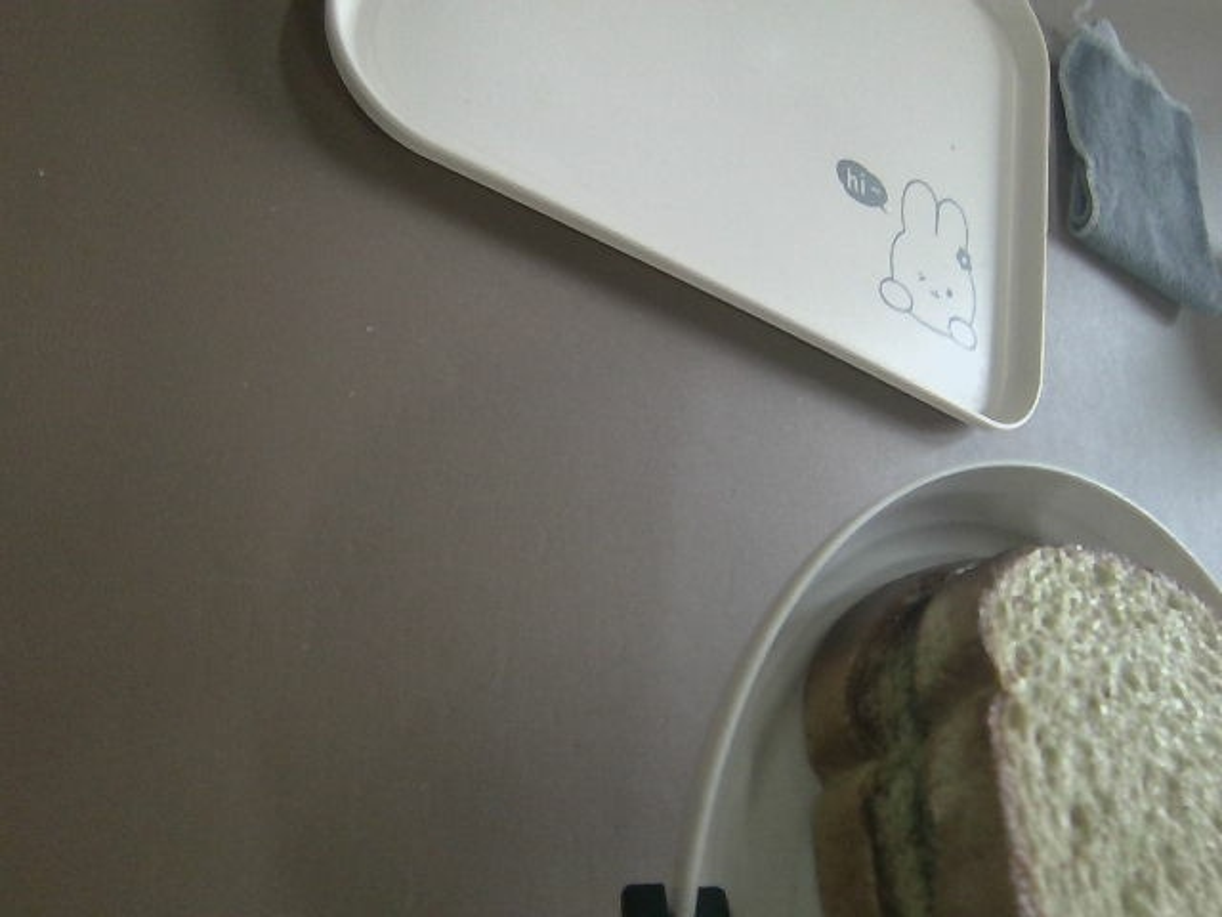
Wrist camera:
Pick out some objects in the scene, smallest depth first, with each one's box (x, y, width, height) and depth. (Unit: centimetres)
- bread sandwich: [806, 546, 416, 371], 15.1 cm
- white tray: [674, 464, 548, 453], 17.5 cm
- white tray: [328, 0, 720, 428], 34.8 cm
- blue cloth: [1058, 21, 164, 292], 45.3 cm

